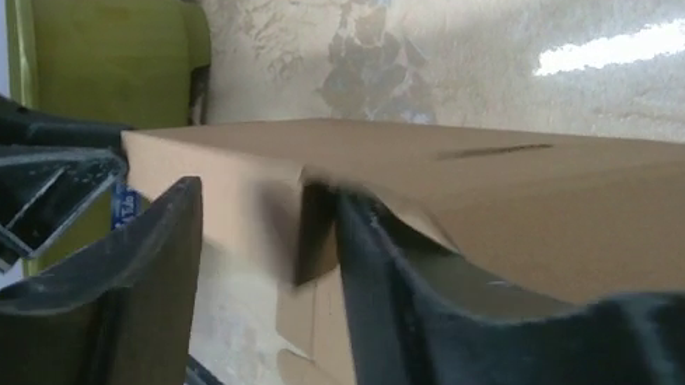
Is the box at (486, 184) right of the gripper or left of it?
Right.
